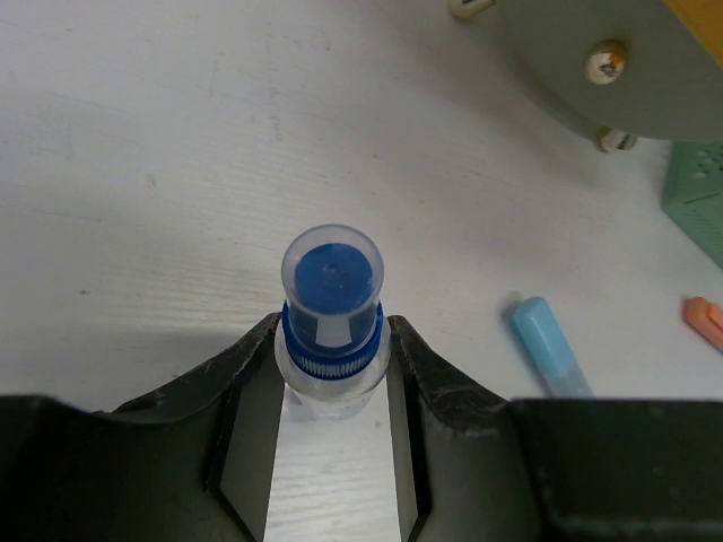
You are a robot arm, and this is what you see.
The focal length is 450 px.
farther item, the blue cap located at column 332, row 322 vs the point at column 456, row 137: The point at column 456, row 137.
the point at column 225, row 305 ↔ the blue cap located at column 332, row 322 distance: 10.6 cm.
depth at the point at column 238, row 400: 8.4 cm.
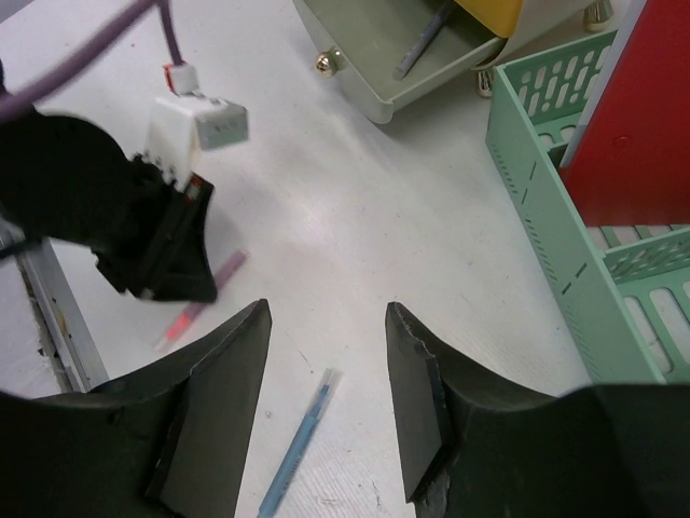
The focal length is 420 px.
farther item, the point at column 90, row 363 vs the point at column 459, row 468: The point at column 90, row 363.
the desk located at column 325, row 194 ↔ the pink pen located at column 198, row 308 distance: 15.9 cm.
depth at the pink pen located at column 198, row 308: 39.0 cm.
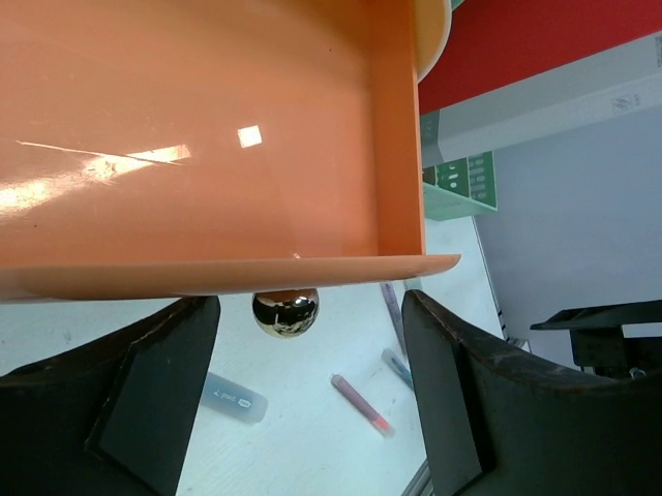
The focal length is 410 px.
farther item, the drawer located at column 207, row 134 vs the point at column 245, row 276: The drawer located at column 207, row 134.
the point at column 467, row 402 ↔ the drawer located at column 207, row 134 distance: 12.8 cm.
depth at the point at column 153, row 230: 13.7 cm.
